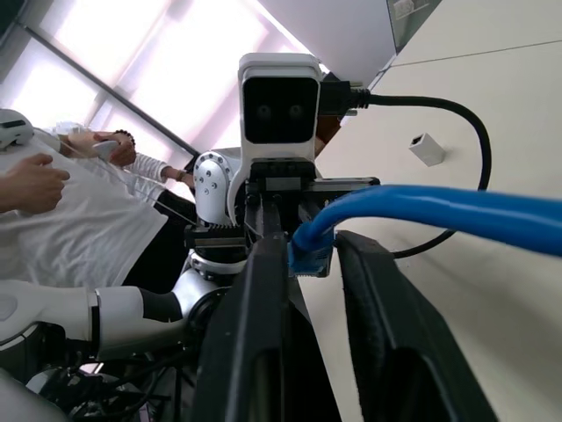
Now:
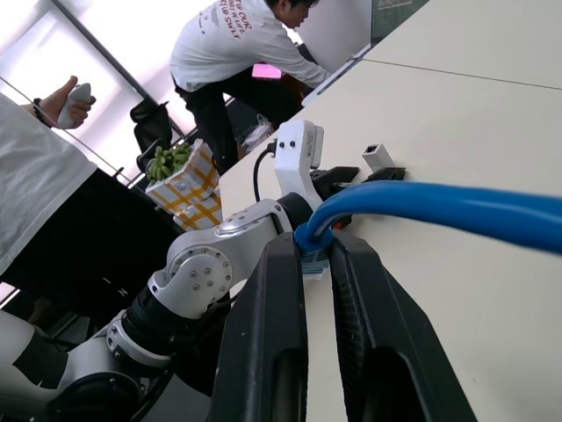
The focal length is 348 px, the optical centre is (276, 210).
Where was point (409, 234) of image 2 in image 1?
hidden
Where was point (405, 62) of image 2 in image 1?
[431, 57]
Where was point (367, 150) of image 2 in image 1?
[413, 142]
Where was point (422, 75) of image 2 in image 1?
[451, 63]
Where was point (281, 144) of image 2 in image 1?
moved
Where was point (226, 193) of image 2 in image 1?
hidden
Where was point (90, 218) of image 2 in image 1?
[166, 266]
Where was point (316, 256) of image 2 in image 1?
on the gripper
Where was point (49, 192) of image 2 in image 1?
[129, 249]
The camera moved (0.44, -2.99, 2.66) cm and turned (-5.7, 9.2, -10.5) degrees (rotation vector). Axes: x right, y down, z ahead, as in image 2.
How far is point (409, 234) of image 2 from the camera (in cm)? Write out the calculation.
Match in image 1: hidden, so can't triangulate
Estimated depth ≈ 30.5 cm
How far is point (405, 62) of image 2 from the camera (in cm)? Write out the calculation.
Match in image 1: (431, 57)
Lens distortion: small
Without the rotation = (431, 57) rotated by (5.7, -9.2, 10.5) degrees = (401, 51)
Parallax in y = 51 − 62 = -11 px
Pixels from centre = 51 − 210 = -159 px
Depth = (focal length × move down − pixels from centre × move ahead) / parallax = (348 × (-2.99) − (-159) × 2.66) / (-11) = (-1040.52 − (-422.94)) / (-11) = -617.58 / (-11) = 56.1 cm
